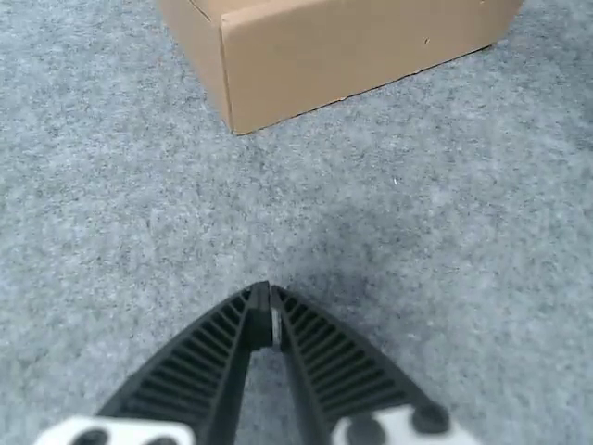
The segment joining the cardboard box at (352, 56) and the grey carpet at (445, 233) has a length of 4.0 inches.
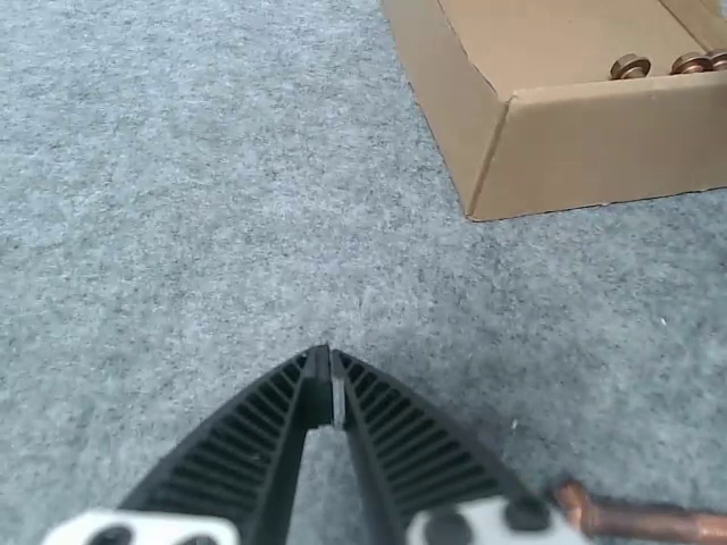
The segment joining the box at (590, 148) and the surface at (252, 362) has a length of 6.1 inches.
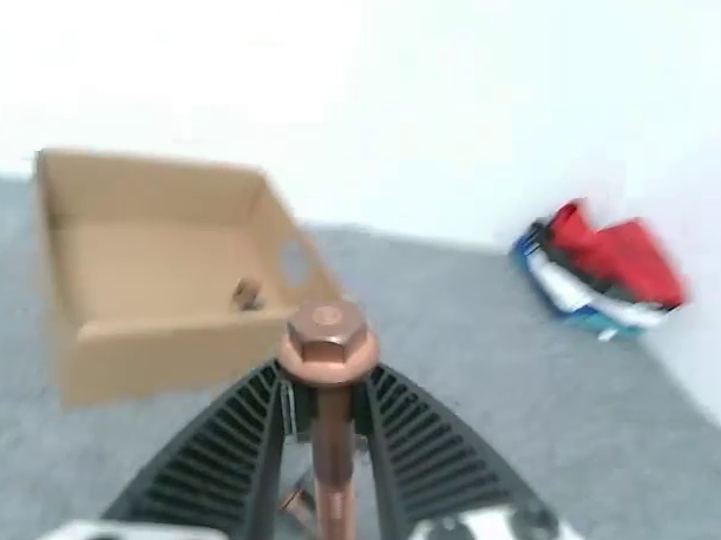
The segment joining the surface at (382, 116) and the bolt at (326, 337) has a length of 18.9 inches.
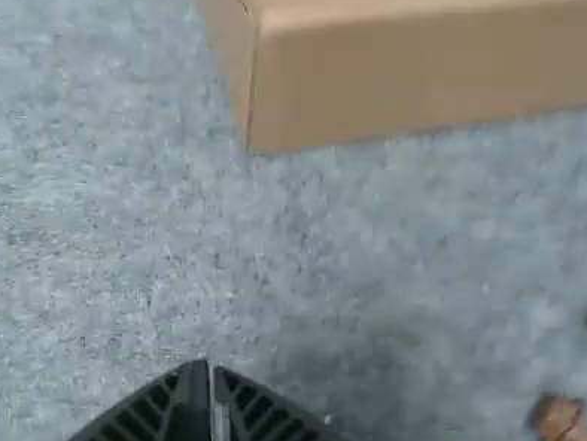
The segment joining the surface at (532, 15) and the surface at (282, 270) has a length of 4.9 inches.
